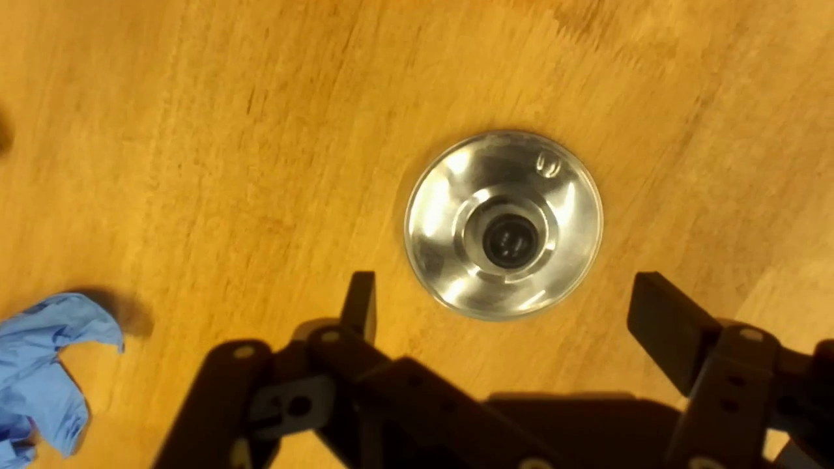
As far as I can tell, the silver lid is 0.21 meters from the camera.
The silver lid has a width of 0.09 meters.
